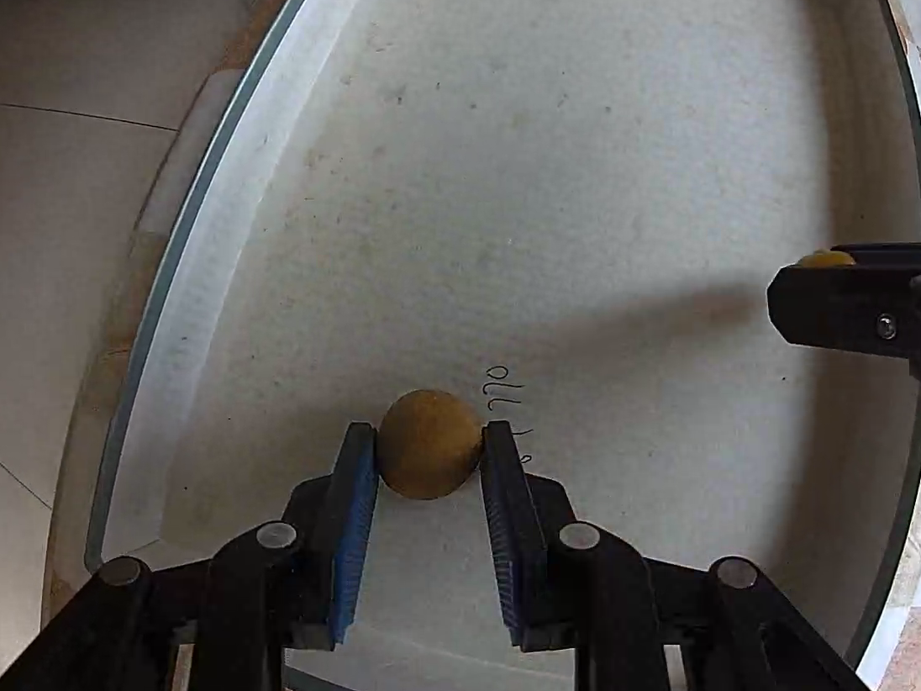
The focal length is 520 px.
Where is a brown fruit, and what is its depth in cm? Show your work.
Pixel: (432, 429)
Opposite edges: (428, 390), (428, 498)
Apparent size = 498 − 390 = 108 px
True size ≈ 2.5 cm
Distance = focal length × true size ÷ apparent size = 520 × 2.5 ÷ 108 = 12.0 cm
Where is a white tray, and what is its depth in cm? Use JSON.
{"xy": [539, 126], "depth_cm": 15.2}
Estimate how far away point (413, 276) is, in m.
0.145
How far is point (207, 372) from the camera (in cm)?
14.6
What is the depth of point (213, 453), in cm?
14.0
